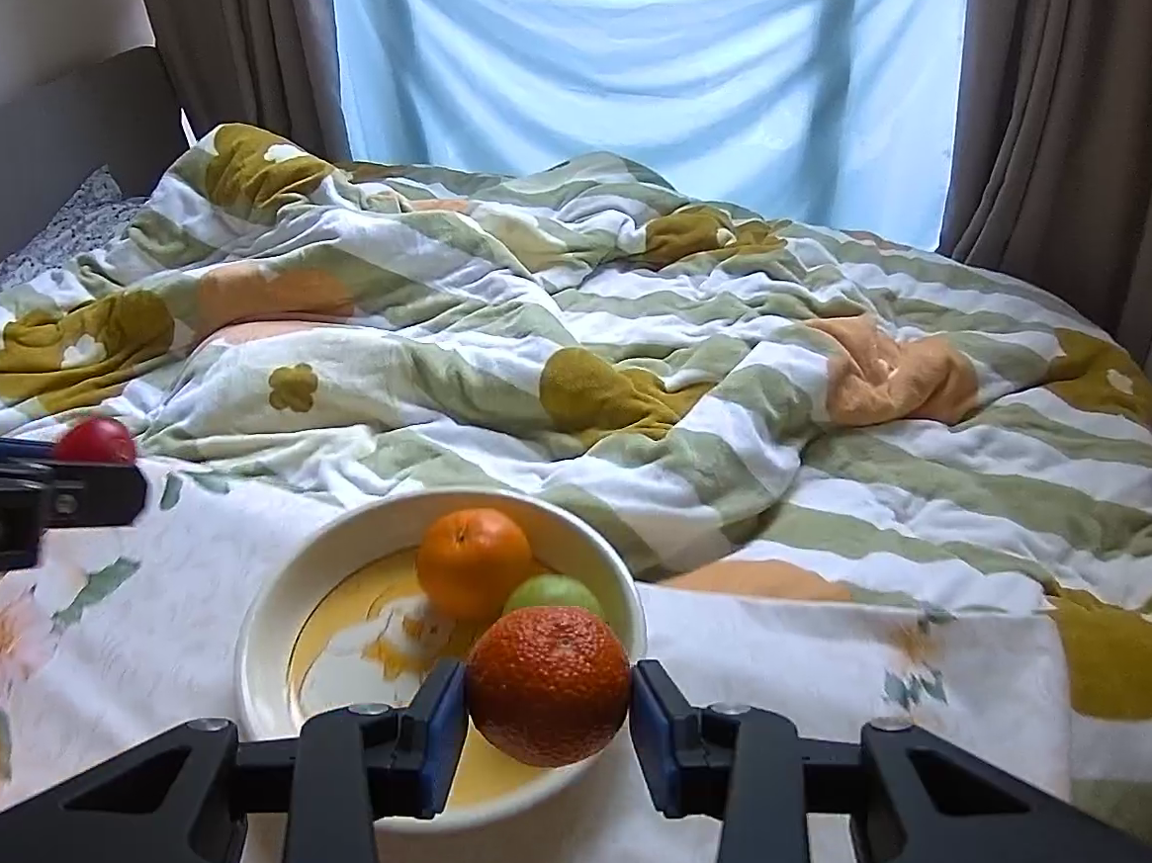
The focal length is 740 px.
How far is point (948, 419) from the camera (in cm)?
75.5
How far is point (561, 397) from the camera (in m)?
0.758
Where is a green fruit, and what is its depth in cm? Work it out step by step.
Position in the image: (552, 583)
Edges: (513, 592), (596, 598)
Size in pixels = √((596 − 513)² + (598 − 592)²) = 83 px
Physical size ≈ 3.8 cm
Depth = focal length × physical size / size in pixels = 740 × 3.8 / 83 = 33.9 cm
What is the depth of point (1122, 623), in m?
0.443
